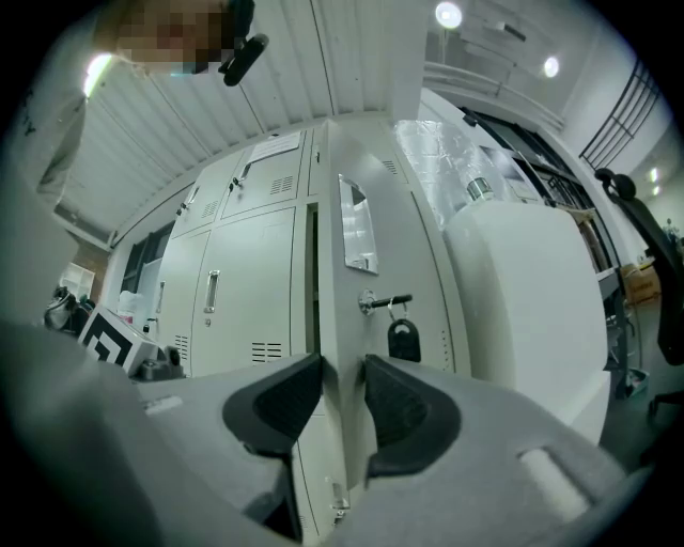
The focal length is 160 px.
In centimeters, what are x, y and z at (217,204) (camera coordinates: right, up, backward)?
(-43.5, 23.9, -44.5)

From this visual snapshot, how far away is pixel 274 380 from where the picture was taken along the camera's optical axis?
63 millimetres

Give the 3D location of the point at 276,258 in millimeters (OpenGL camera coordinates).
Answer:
(-149, 35, -338)

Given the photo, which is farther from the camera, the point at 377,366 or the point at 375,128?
the point at 375,128

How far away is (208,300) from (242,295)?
0.11 meters

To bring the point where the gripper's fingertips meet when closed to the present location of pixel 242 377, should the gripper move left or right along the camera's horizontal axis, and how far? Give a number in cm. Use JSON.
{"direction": "left", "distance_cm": 4.0}

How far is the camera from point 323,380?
102mm

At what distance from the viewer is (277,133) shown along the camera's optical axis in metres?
1.23

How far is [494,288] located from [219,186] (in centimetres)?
86.8

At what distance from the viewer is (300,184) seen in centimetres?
40.8

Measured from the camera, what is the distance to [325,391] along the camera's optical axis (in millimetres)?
100

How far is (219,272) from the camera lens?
0.35 meters

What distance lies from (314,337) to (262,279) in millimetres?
166

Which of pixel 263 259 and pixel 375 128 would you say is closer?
pixel 263 259

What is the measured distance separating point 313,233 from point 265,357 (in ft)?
0.93

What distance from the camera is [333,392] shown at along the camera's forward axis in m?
0.10

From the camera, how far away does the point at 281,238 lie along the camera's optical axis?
35.3cm

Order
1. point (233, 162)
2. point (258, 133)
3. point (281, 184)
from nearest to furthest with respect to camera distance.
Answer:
point (281, 184) → point (233, 162) → point (258, 133)

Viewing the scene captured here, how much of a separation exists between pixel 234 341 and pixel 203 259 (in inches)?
10.46

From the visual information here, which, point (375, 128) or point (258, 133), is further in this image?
point (258, 133)

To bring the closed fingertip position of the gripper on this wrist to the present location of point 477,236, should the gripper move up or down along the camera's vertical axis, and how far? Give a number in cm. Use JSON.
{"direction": "up", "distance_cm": 12.4}

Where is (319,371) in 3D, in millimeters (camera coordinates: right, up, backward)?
(-17, -67, -99)

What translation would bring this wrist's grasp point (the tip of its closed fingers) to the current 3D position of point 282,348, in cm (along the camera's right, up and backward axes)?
(-10.7, -8.7, -16.7)

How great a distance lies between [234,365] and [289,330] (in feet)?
0.50

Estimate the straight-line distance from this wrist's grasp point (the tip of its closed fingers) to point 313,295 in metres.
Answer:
0.22

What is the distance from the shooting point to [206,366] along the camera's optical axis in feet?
0.90

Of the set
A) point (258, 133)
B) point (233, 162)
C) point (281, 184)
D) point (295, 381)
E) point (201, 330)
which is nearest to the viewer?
point (295, 381)
